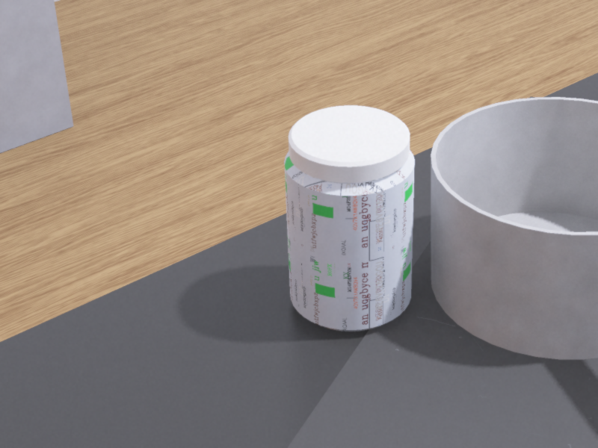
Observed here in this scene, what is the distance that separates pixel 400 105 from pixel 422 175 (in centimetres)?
177.4

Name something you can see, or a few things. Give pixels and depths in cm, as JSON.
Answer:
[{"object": "jar", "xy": [350, 216], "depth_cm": 71.4}]

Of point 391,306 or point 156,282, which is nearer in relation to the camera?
point 391,306

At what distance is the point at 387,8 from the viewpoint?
3.13 metres

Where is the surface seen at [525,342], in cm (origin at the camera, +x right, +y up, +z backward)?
(14.0, -7.3, -74.0)

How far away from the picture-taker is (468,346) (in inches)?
29.66

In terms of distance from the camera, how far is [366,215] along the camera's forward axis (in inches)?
28.12

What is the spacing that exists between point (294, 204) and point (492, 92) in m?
2.06

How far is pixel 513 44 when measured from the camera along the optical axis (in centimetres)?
292.9

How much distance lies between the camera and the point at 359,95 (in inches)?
107.58

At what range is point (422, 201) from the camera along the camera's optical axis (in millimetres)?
898

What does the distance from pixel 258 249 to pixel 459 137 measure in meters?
0.16

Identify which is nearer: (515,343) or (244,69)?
(515,343)

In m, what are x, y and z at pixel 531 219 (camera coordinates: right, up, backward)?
(0.168, 0.003, -0.863)

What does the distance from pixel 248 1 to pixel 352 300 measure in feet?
8.35

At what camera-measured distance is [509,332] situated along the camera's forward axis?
0.74 meters

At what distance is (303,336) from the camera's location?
769 mm

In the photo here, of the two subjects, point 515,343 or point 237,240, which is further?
point 237,240
